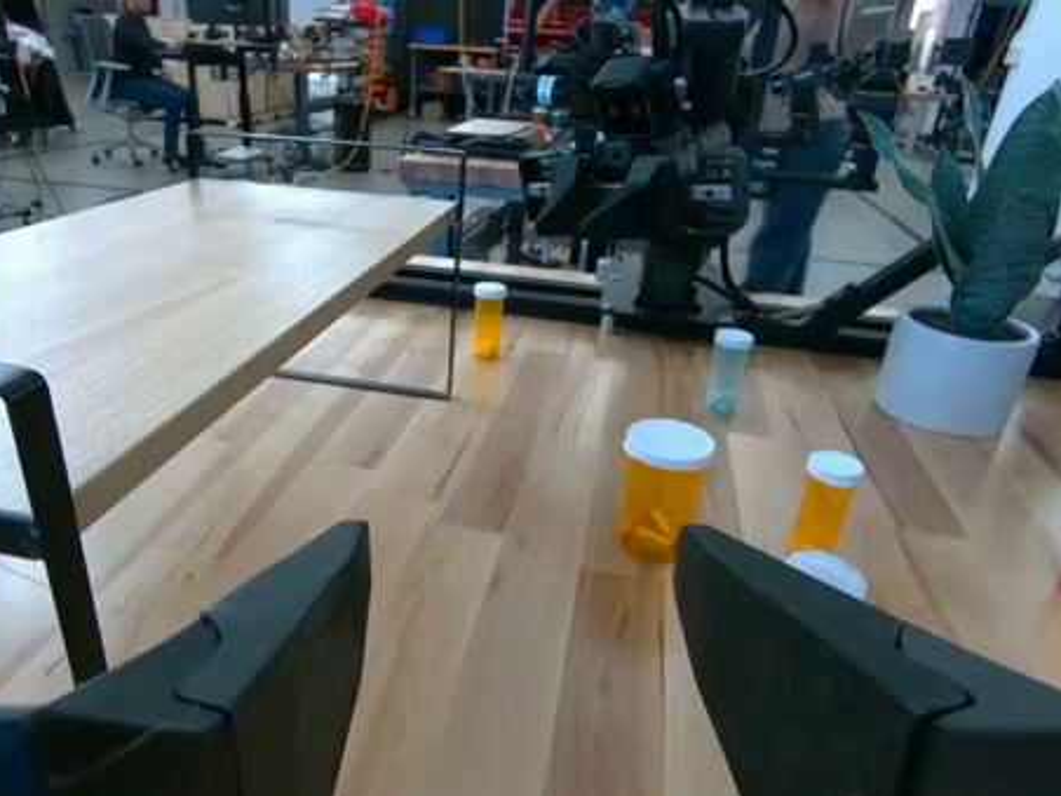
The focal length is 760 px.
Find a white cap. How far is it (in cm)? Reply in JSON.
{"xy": [667, 444], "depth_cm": 38.9}
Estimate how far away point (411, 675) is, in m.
0.325
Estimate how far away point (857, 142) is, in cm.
57.7
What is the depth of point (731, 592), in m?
0.088
